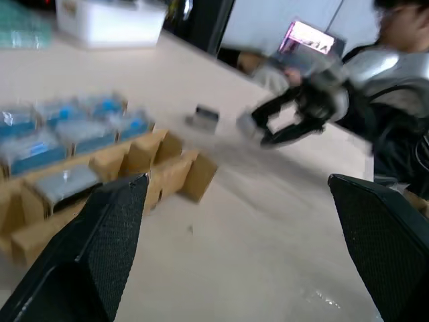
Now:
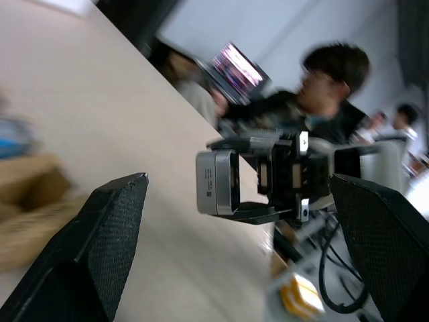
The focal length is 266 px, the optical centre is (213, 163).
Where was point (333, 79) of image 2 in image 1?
[421, 4]
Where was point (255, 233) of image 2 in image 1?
hidden
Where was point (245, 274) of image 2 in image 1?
hidden
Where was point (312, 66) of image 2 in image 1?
[386, 3]
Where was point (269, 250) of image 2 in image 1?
hidden
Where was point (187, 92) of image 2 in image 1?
[259, 79]
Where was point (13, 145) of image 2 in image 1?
[140, 123]
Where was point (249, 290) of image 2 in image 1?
hidden
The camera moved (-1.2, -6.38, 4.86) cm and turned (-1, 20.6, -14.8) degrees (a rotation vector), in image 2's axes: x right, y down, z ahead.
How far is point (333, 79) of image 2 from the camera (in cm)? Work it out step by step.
Match in image 1: (421, 4)
Lens distortion: small
Corrected for the turn = (421, 4) rotated by (1, -20.6, 14.8) degrees = (324, 66)
Disparity in y = 66 - 79 = -13 px
Pixels from centre = 66 - 163 = -97 px
Depth = (focal length * move down - pixels from centre * move ahead) / disparity = (266 * (-6.38) - (-97) * 4.86) / (-13) = (-1697.08 - (-471.42)) / (-13) = -1225.66 / (-13) = 94.3 cm
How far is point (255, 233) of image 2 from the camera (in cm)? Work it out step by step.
Match in image 1: hidden, so can't triangulate
Depth ≈ 46.0 cm
